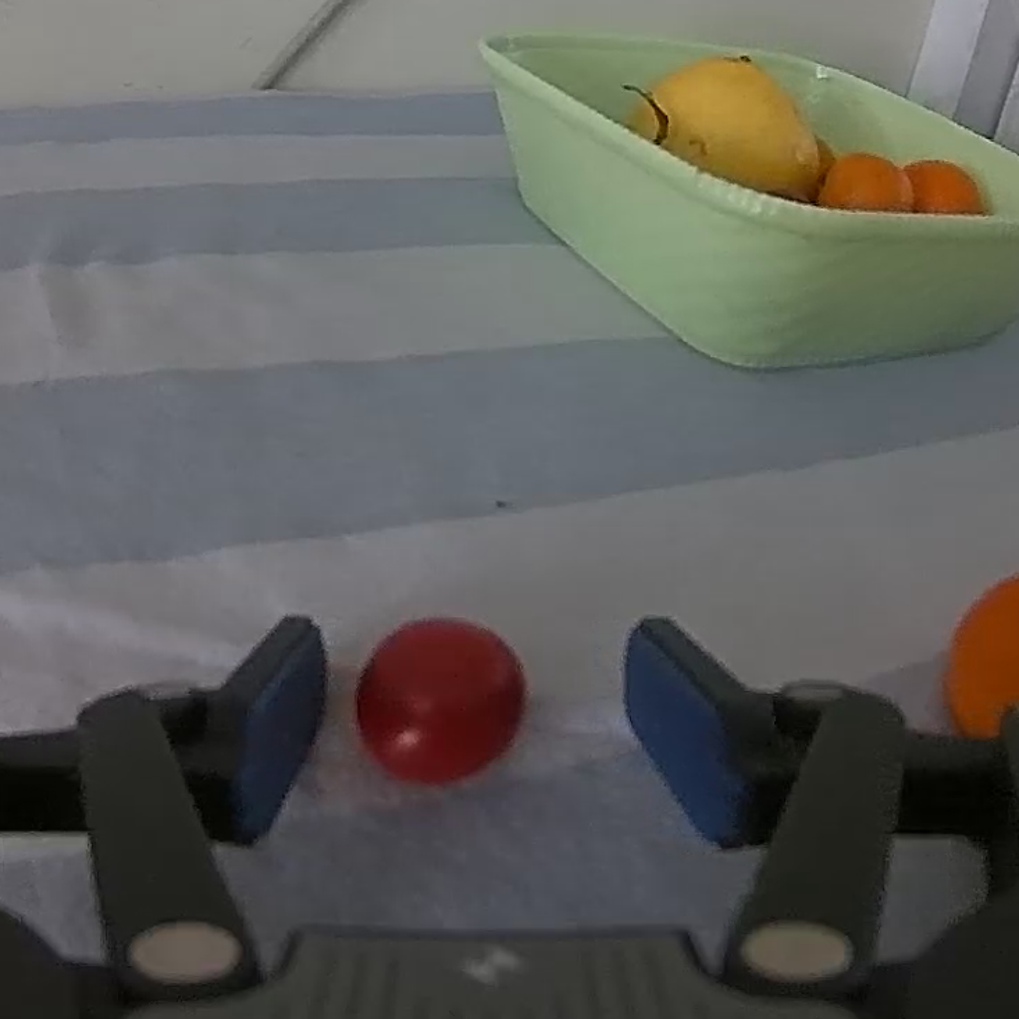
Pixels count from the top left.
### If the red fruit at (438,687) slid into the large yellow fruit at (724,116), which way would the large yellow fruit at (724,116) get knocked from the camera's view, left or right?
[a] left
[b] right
b

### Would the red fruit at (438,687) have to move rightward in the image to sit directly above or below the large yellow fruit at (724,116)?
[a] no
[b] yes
b

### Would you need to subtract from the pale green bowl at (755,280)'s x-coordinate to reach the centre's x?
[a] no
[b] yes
b

